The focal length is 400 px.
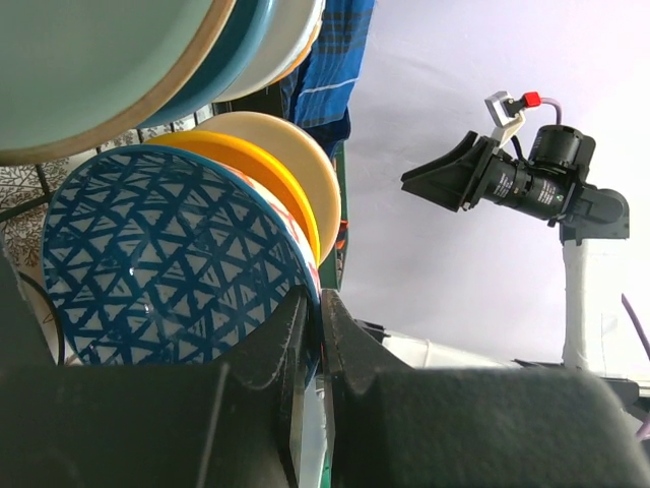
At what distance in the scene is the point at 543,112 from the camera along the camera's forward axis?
26.94 inches

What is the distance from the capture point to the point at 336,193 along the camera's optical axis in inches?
9.57

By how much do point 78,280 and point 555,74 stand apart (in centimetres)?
76.6

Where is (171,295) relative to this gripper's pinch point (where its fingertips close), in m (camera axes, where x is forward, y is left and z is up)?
(0.036, 0.067, -0.004)

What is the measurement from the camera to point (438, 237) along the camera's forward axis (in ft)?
2.627

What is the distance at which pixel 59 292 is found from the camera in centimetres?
17.0

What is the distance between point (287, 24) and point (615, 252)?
0.527 m

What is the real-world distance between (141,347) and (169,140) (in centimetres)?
9.4

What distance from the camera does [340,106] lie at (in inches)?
17.32

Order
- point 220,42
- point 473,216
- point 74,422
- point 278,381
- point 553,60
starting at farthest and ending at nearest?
point 473,216
point 553,60
point 220,42
point 278,381
point 74,422

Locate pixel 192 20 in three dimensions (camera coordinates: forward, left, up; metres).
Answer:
(0.078, 0.025, 0.045)

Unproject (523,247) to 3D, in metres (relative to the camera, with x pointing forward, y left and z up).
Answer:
(0.786, -0.410, 0.000)

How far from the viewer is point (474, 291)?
837 millimetres

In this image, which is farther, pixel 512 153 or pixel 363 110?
pixel 363 110

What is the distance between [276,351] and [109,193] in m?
0.116

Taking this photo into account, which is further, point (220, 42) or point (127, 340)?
point (127, 340)

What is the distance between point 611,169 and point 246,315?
0.792 metres

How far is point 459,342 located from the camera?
88.9 centimetres

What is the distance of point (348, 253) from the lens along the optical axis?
83.9cm

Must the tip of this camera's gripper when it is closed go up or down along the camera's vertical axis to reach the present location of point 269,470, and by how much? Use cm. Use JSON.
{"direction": "down", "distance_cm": 2.1}

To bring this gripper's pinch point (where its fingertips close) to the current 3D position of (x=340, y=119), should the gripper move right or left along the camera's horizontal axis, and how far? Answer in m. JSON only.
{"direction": "right", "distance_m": 0.029}

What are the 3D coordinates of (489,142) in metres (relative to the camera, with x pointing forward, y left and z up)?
(0.491, -0.213, 0.130)

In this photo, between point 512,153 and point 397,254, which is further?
point 397,254

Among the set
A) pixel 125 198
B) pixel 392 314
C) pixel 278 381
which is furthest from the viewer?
pixel 392 314

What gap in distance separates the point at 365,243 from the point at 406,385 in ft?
2.616

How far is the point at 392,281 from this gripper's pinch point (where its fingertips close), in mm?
723

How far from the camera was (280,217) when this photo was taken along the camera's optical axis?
0.133 metres
